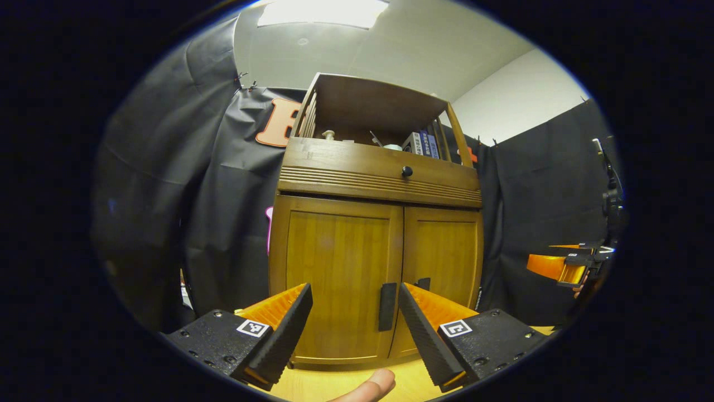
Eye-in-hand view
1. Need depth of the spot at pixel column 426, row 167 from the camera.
40.2 cm
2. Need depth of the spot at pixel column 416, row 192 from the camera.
37.7 cm
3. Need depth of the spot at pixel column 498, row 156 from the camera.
90.0 cm
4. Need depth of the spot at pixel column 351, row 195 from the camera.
35.0 cm
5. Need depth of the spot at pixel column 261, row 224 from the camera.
67.6 cm
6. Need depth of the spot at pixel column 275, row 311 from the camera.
8.8 cm
